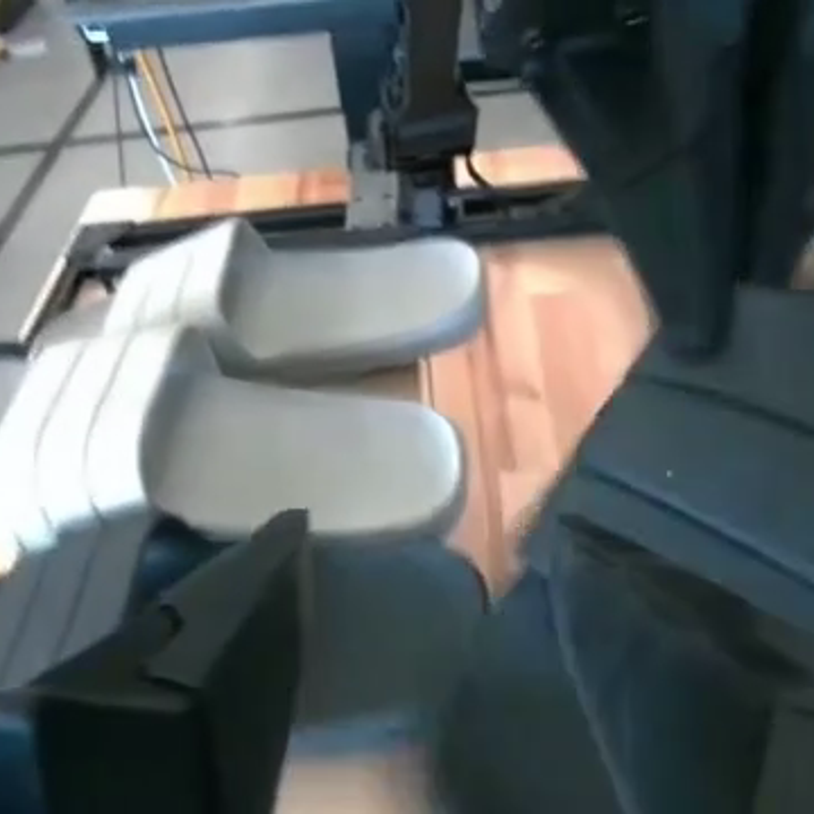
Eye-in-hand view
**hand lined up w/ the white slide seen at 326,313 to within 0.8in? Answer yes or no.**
No

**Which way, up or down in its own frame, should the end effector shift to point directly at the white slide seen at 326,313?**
Down

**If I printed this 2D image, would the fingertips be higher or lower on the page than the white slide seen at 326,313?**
Lower

